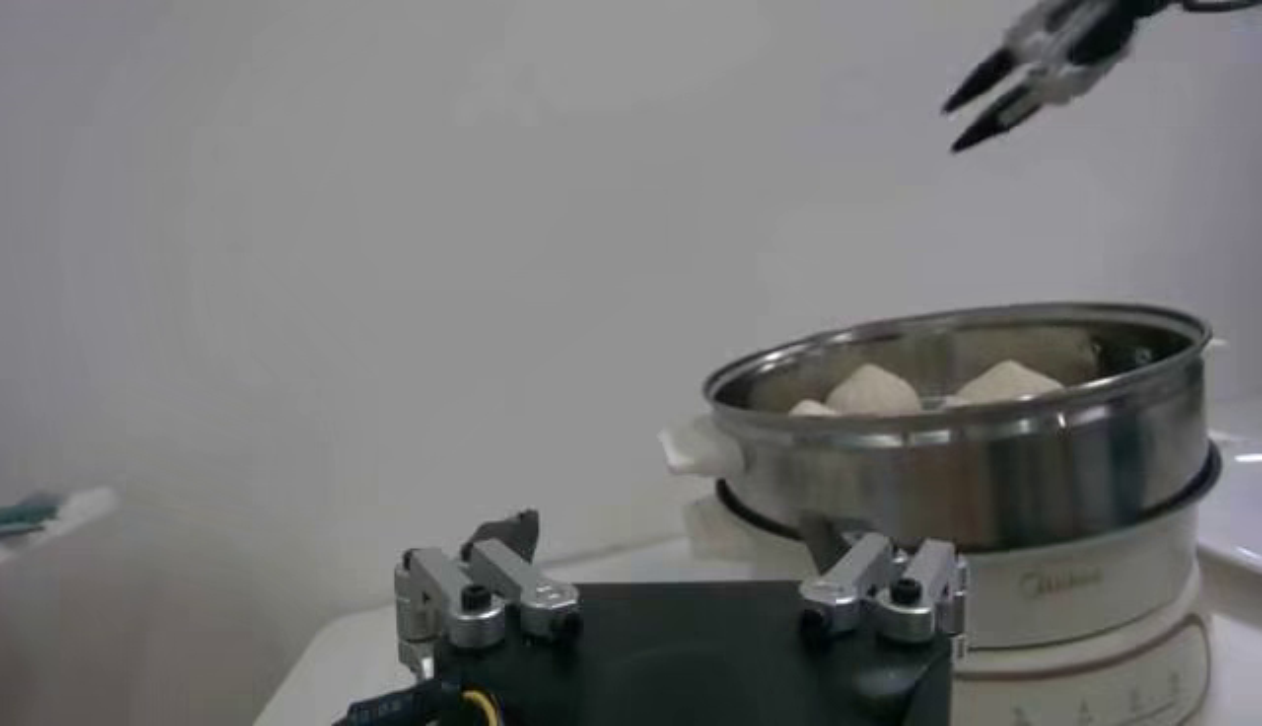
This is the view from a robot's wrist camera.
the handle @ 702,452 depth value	15.6 inches
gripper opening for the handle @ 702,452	1.7 inches
